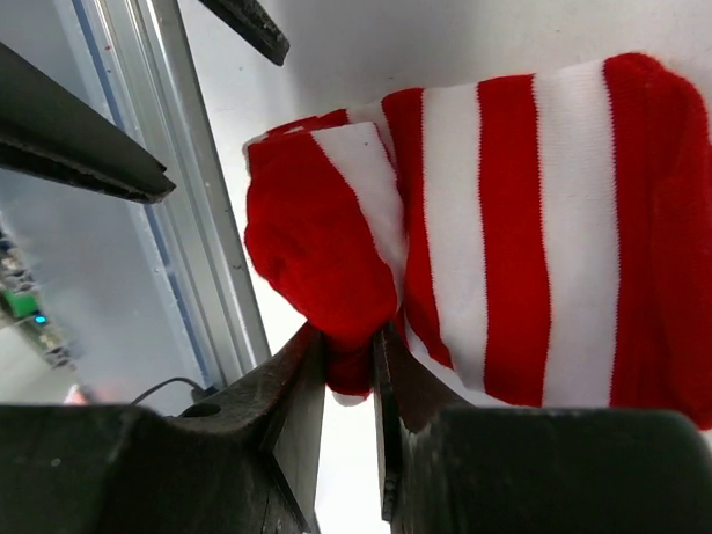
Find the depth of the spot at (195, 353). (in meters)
It's roughly 0.295 m from the lens.
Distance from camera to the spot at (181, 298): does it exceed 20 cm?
Yes
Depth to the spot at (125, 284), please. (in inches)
About 13.3 in.
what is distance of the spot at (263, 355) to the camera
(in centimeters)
Estimated at 24.5 cm.
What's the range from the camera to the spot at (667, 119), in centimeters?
It's about 7.7 cm away.
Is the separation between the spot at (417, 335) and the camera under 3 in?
No
